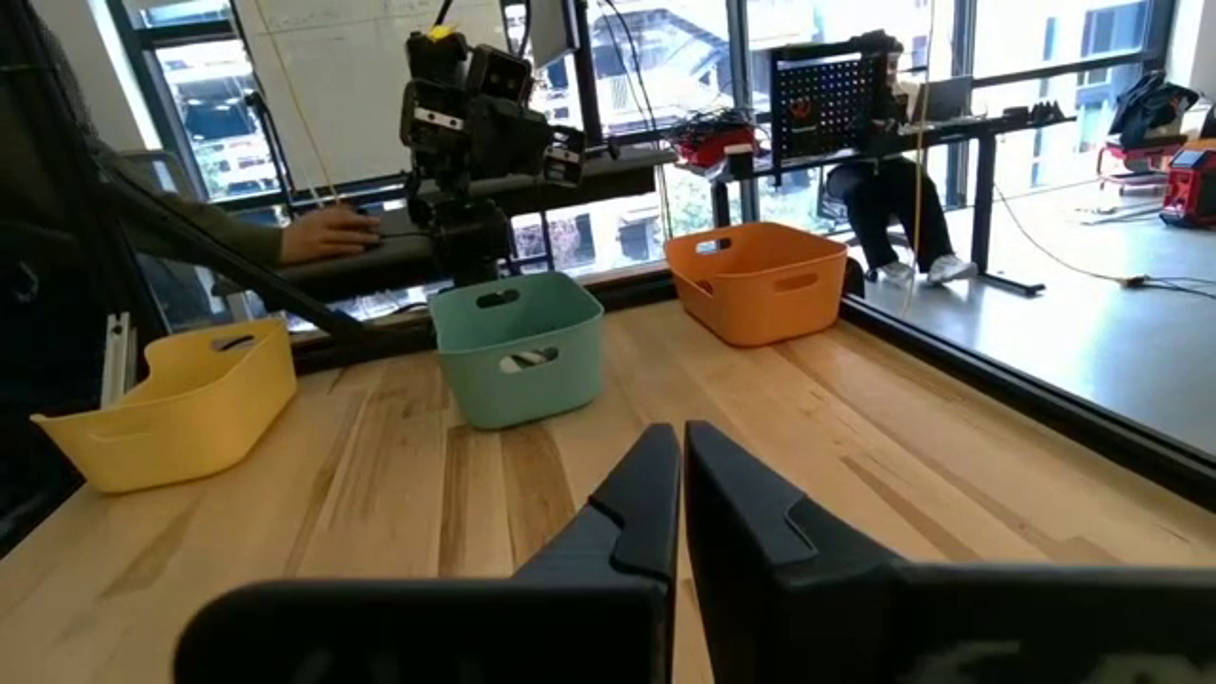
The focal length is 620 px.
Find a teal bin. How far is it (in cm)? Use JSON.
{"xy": [517, 323], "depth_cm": 67.7}
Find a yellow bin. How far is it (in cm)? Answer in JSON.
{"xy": [179, 430], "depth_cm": 47.9}
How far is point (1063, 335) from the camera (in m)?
2.362
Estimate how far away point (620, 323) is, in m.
0.730
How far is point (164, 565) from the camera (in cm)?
40.2
